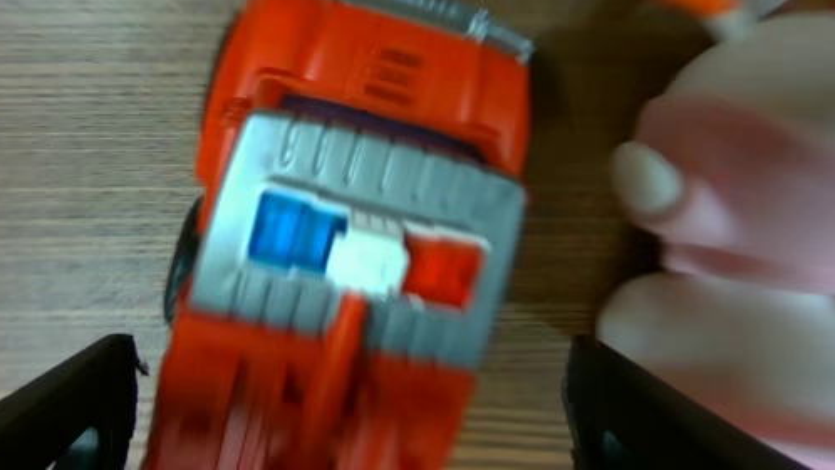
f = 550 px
- gripper lateral delta to the pink toy (centimetres): right by 7.4
- camera depth of the pink toy (centimetres): 10.0
- the pink toy offset above or below gripper aim (wrist camera) (centimetres): up by 2.8
